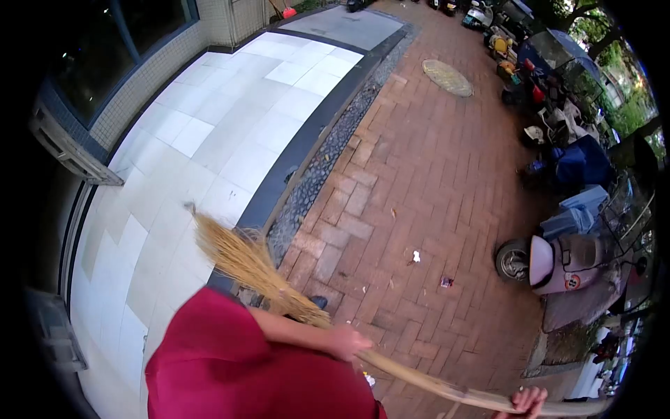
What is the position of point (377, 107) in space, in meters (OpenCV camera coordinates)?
(0.271, -0.860, 1.653)

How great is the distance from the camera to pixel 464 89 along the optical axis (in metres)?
1.992

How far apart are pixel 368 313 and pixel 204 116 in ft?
5.689

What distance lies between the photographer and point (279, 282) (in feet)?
2.148

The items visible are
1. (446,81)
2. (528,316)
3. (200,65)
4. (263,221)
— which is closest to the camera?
(263,221)

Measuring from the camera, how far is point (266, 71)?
1417mm

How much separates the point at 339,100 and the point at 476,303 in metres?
1.868

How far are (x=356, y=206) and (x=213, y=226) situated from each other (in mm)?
873

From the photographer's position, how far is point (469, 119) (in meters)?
1.810

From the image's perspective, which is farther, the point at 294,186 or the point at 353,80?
the point at 353,80

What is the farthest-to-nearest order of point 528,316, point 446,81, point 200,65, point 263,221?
point 446,81
point 200,65
point 528,316
point 263,221

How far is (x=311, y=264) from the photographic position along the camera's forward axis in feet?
4.050

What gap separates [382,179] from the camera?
144.2cm

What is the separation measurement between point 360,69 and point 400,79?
450 mm

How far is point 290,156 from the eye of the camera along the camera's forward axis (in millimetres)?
1245

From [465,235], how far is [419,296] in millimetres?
585

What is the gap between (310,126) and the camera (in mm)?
1340

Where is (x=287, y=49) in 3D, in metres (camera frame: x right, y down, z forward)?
(-0.561, -1.549, 1.602)

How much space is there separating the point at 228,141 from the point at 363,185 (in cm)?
94.6

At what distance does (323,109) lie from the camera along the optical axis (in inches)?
55.17

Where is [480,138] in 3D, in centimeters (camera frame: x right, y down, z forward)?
(133.0, -69.9, 173.8)

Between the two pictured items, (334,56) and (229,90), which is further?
(334,56)

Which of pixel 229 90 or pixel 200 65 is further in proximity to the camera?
pixel 200 65
